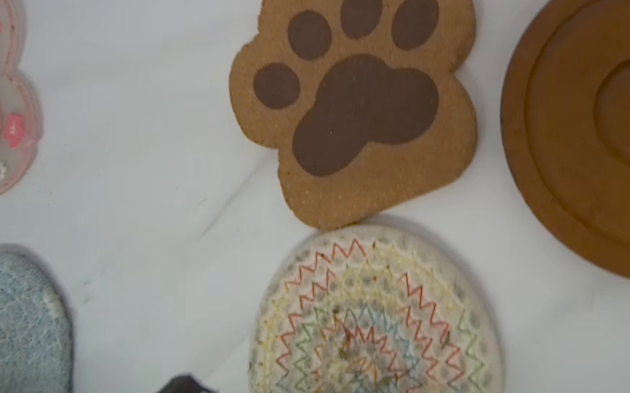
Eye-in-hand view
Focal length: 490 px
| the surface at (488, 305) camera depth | 18.4 cm |
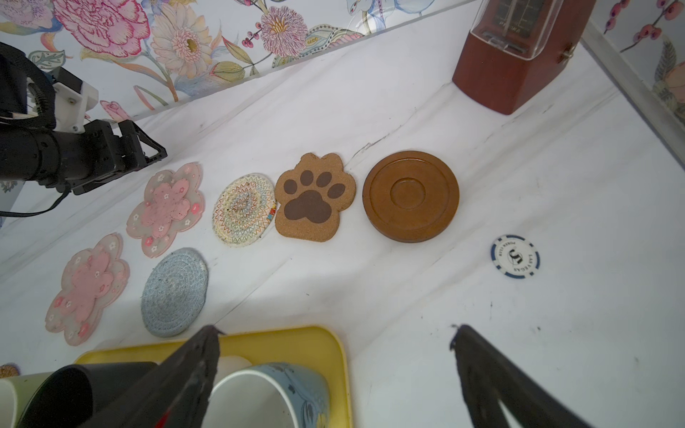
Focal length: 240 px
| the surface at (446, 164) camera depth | 29.4 cm |
